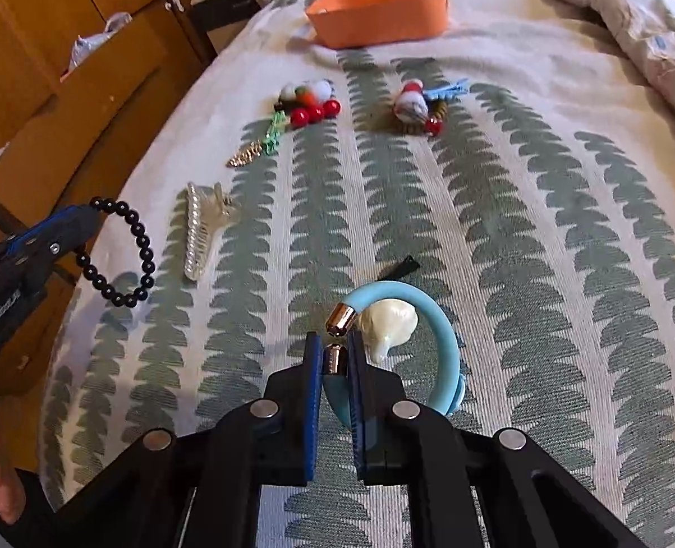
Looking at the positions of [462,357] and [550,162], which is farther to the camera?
[550,162]

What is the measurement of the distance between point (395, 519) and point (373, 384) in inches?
4.73

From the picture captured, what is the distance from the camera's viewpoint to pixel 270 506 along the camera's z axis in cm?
16.5

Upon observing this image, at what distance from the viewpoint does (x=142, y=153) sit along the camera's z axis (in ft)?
3.33

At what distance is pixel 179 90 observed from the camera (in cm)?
114.4

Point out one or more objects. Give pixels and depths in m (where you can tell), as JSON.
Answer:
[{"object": "green clip", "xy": [273, 131], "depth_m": 0.337}, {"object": "cream shell-shaped clip", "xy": [387, 327], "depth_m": 0.183}, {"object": "pearl hair clip", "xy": [199, 233], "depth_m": 0.290}, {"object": "light blue open bangle", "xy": [441, 337]}, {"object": "small black pin", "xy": [403, 266], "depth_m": 0.221}, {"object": "red-and-white figure ornament", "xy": [413, 105], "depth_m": 0.270}]

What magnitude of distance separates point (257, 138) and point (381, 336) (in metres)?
0.26

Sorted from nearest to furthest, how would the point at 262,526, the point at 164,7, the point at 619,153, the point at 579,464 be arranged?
the point at 579,464 < the point at 262,526 < the point at 619,153 < the point at 164,7

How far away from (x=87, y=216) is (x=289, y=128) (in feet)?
0.79

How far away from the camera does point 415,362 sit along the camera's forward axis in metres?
0.19

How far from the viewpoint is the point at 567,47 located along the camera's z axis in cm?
30.2

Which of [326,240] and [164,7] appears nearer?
[326,240]

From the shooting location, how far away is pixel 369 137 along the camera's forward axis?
301mm

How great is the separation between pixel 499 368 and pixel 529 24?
18.29 inches

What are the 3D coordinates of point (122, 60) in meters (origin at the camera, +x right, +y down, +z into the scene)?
(-0.684, -0.669, 0.790)

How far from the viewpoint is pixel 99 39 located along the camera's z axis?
28.05 inches

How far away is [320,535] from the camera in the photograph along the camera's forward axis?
0.494 ft

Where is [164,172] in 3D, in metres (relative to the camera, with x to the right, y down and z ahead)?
(-0.198, -0.114, 0.350)
